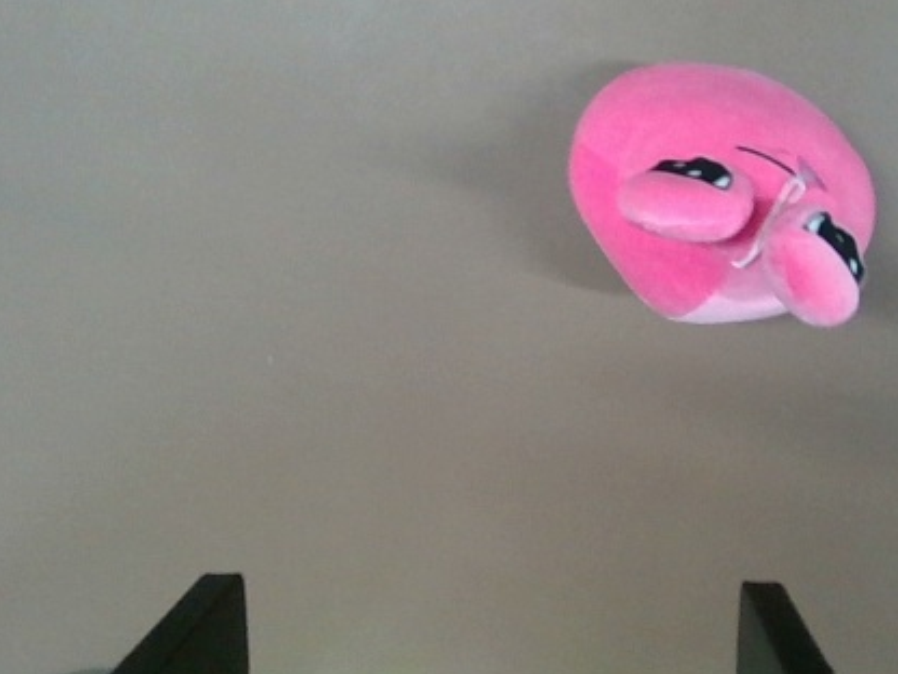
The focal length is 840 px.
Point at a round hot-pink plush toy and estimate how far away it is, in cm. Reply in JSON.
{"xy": [724, 193], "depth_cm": 38.2}
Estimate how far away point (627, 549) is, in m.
0.640
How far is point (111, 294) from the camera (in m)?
0.625
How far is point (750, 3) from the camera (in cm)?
53.4
